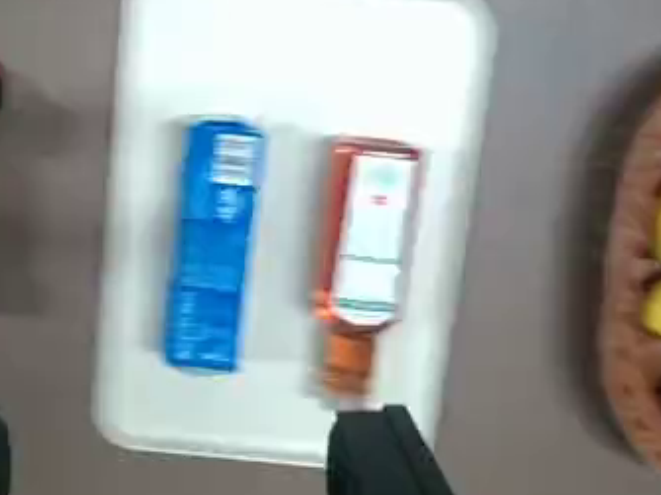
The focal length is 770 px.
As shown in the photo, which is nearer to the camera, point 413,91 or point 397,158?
point 397,158

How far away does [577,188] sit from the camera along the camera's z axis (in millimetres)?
600

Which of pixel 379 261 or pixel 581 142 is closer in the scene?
pixel 379 261

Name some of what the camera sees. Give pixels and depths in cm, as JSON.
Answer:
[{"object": "blue Oreo cookies", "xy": [214, 243], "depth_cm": 52.3}, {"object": "white tray", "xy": [293, 40], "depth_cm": 55.0}, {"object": "reddish Oriental Leaf beverage", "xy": [369, 255], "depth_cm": 53.6}]

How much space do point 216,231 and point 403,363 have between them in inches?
7.63

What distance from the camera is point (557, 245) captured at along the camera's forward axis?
609mm

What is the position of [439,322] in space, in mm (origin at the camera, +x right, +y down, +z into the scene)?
(81, 57, 613)

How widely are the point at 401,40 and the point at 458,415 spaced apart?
29.7 centimetres

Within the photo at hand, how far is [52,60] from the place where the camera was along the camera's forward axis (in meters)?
0.54

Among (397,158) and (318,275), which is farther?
(318,275)

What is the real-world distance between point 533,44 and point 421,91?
8.7 cm

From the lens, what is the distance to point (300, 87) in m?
0.56

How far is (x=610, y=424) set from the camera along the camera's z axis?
0.65m

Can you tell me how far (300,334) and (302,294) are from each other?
0.03 metres

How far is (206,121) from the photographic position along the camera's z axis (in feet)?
1.83

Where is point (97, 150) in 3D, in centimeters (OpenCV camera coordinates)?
(-17.5, -7.3, 55.5)

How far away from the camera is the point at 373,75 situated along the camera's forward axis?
1.847 feet

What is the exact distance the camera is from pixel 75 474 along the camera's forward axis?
61.5 cm
